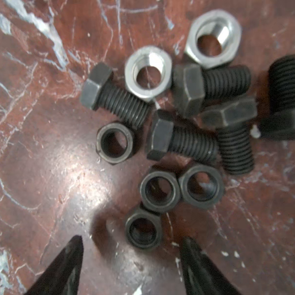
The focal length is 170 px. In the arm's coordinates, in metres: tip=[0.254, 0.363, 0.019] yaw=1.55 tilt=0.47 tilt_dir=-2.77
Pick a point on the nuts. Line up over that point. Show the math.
Nuts: at (159, 191)
Going straight down, the gripper lands at: (127, 243)
Error right in the image ~ 0.017 m
Error up in the image ~ 0.026 m
Image right, in the arm's axes = (cos(yaw), sin(yaw)) = (cos(1.55), sin(1.55)) = (0.021, 1.000)
Image up, in the arm's axes = (-sin(yaw), cos(yaw)) = (-1.000, 0.021)
Move = error right * image right + error up * image up = 0.017 * (0.021, 1.000) + 0.026 * (-1.000, 0.021) = (-0.026, 0.018) m
Target = tip + move = (0.254, 0.363) + (-0.026, 0.018) = (0.228, 0.381) m
Length of the move = sqrt((-0.026)**2 + 0.018**2) = 0.032 m
Lined up before moving (within 0.02 m)? 0.032 >= 0.02, so no
